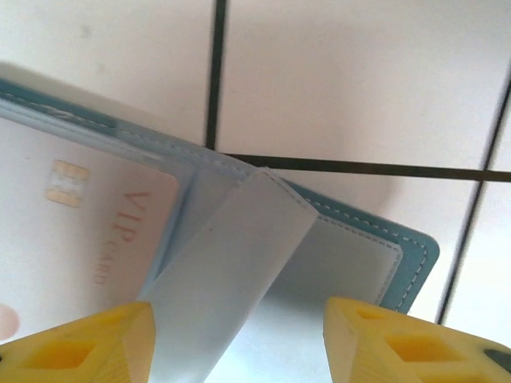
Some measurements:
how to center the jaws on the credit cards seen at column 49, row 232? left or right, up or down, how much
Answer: left by 0.054 metres / up by 0.018 metres
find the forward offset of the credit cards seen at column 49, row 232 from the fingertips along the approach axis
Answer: approx. 0.015 metres
